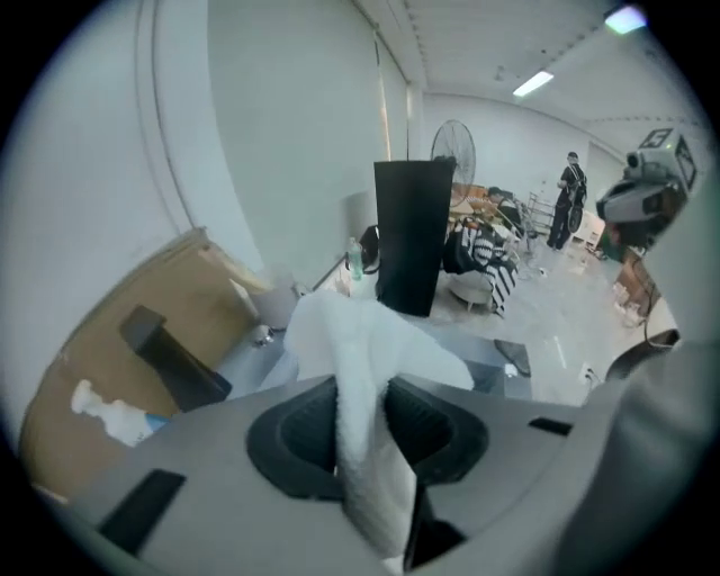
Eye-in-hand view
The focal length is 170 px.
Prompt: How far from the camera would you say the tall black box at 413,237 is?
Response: ~958 mm

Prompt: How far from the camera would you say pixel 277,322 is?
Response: ~278 mm

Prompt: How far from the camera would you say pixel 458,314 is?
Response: ~1316 mm

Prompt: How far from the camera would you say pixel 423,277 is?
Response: ~1092 mm

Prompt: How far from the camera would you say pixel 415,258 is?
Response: ~1035 mm

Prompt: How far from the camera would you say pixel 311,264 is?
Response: ~860 mm

